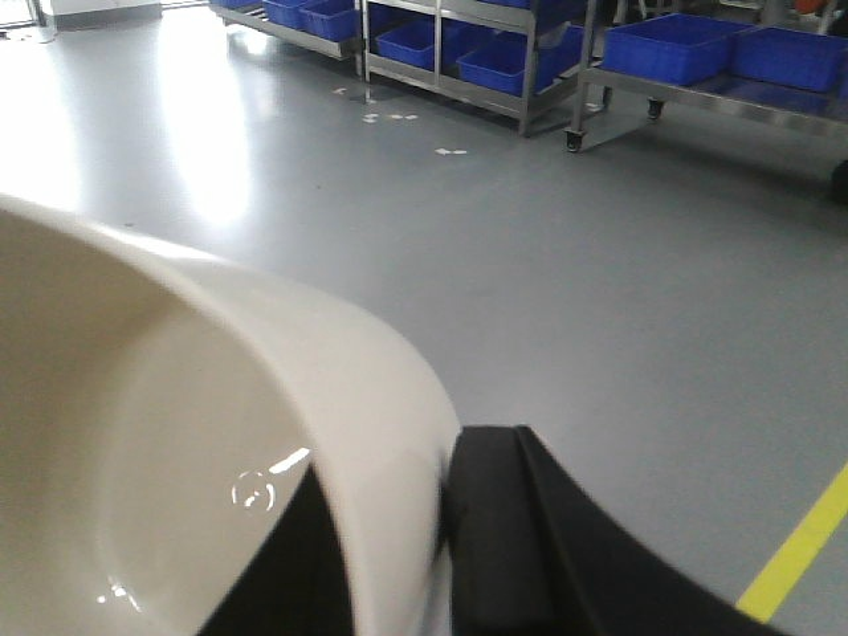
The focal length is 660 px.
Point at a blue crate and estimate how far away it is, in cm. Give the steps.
Position in the image: (679, 49)
Edges: (607, 39), (731, 56)
Apparent span = sqrt((731 - 607)^2 + (56 - 39)^2) = 125 px
Real span: about 50.8 cm
Distance from the camera = focal length * real span / apparent span = 660 * 50.8 / 125 = 268.2 cm
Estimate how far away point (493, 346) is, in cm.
179.1
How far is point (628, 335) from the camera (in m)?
1.829
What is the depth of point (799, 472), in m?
1.418
